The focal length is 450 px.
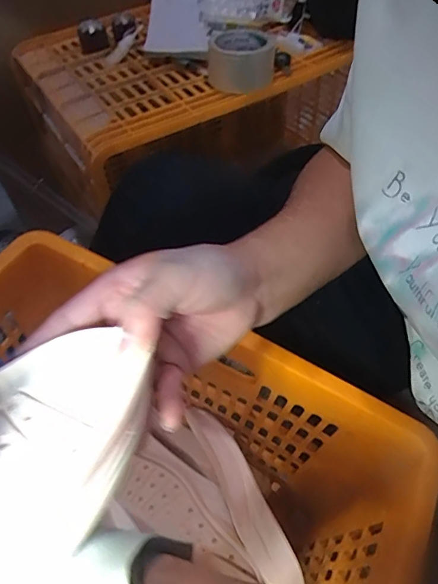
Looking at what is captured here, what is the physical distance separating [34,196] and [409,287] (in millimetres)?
934

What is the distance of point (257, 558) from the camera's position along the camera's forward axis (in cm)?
52.8

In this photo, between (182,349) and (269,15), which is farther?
(269,15)

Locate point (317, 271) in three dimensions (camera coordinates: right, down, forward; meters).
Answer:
(0.076, -0.016, 0.347)

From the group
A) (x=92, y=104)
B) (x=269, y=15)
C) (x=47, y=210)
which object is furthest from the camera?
(x=47, y=210)

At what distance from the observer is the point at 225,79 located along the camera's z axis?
66.6 cm

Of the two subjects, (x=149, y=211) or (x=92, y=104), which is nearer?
(x=92, y=104)

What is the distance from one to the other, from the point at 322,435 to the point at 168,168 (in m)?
0.775

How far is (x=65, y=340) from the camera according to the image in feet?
0.850

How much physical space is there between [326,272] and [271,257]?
0.075 meters

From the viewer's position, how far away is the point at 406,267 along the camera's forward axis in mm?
284

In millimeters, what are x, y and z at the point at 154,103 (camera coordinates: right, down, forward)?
(-97, -284, 681)

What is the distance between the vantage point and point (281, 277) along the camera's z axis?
31.6cm

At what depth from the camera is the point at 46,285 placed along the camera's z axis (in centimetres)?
53.9

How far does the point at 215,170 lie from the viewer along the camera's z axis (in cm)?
122.3

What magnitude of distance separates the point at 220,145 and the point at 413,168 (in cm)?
98.3

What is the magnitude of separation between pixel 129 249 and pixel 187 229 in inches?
7.81

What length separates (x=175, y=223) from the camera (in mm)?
1191

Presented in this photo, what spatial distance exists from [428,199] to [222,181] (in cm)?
102.1

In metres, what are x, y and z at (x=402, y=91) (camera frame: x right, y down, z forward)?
(0.112, -0.122, 0.275)

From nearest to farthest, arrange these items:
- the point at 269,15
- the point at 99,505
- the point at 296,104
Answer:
the point at 99,505 → the point at 269,15 → the point at 296,104

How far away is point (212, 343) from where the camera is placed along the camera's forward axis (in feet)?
0.967
